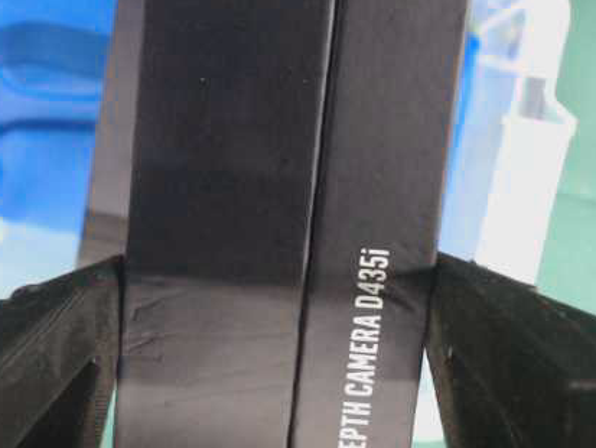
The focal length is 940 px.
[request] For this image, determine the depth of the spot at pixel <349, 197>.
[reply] 143 millimetres
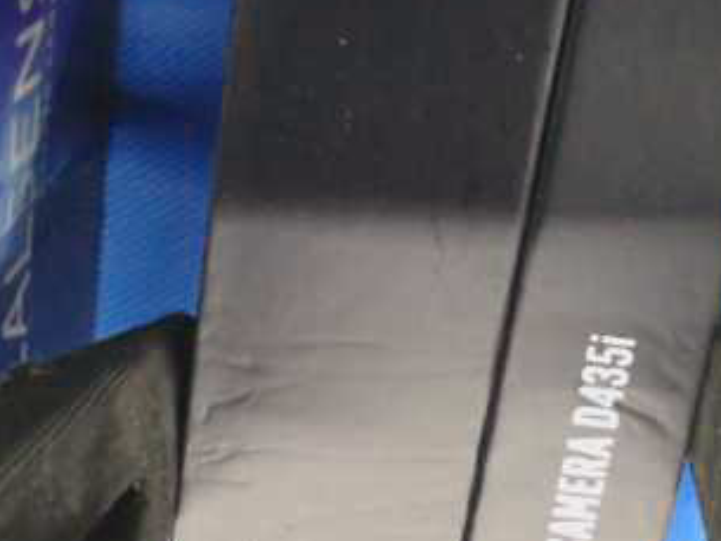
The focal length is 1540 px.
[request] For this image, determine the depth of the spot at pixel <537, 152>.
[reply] 141 millimetres
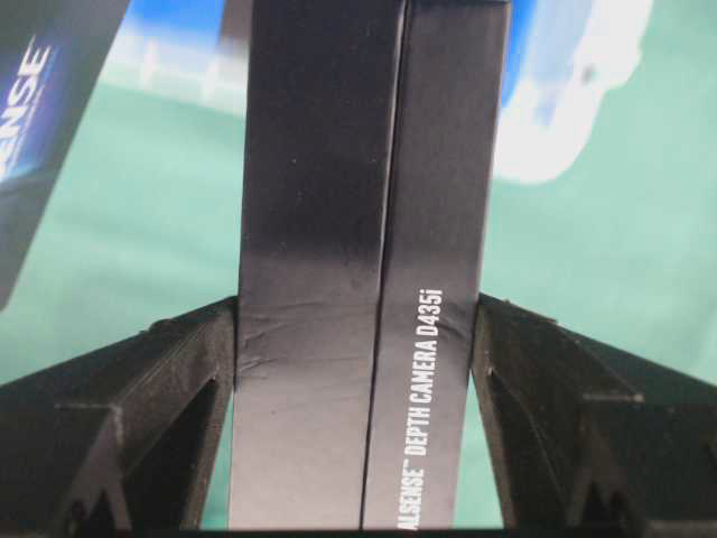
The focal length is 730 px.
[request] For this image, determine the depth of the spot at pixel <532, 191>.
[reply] 492 millimetres
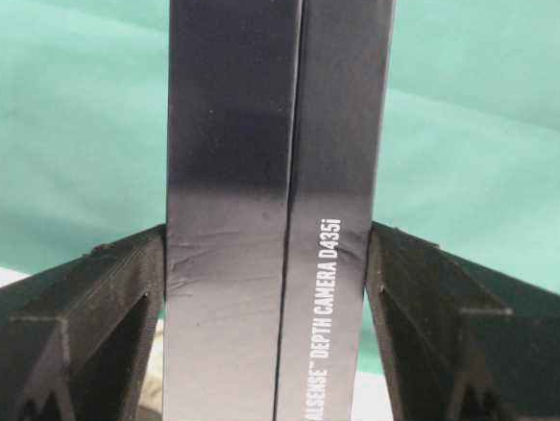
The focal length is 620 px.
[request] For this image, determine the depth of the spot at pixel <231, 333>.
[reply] 152 millimetres
